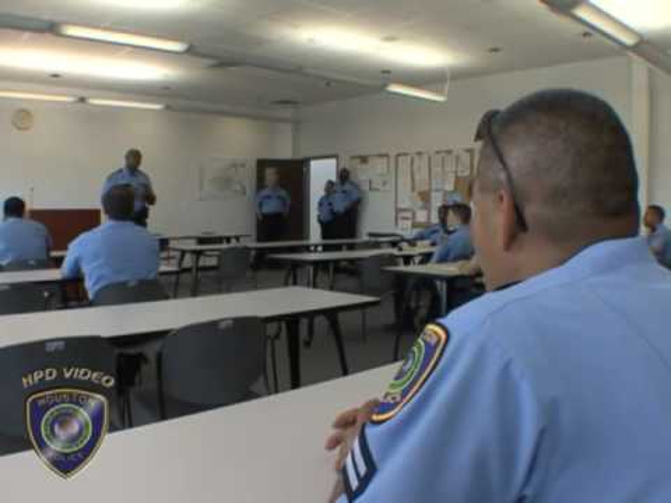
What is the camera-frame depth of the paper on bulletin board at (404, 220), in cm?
1014.1
